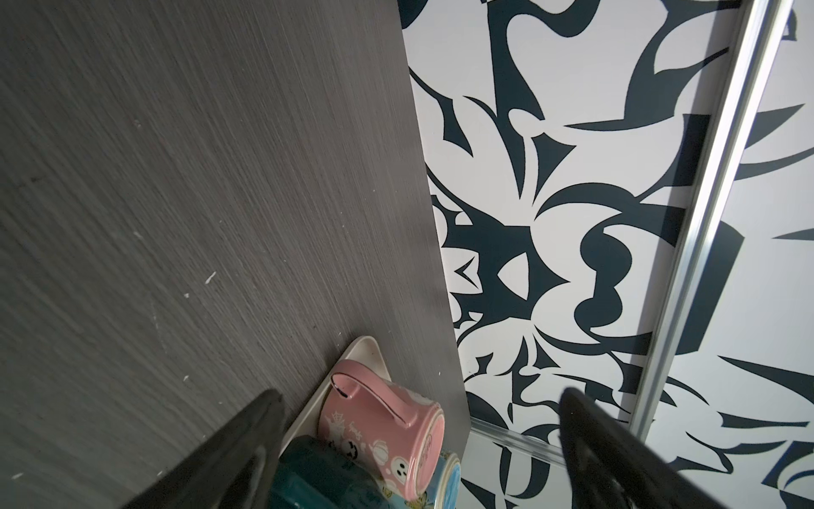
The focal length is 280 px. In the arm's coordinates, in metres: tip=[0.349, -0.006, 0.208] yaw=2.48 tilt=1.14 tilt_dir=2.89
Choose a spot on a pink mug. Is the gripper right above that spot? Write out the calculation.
Pink mug: at (380, 423)
Going straight down, the gripper lands at: (138, 316)
Error right in the picture ≈ 0.148 m
Error up in the picture ≈ -0.138 m
Picture right, in the arm's axes = (cos(yaw), sin(yaw)) = (cos(2.48), sin(2.48)) = (-0.789, 0.614)
Picture up, in the arm's axes = (-sin(yaw), cos(yaw)) = (-0.614, -0.789)
Move = error right * picture right + error up * picture up = 0.148 * (-0.789, 0.614) + (-0.138) * (-0.614, -0.789) = (-0.032, 0.200) m
Goal = tip + move = (0.349, -0.006) + (-0.032, 0.200) = (0.317, 0.194) m
Length of the move = sqrt((-0.032)^2 + 0.200^2) = 0.203 m
Lined up (within 0.02 m)? 0.203 >= 0.02, so no
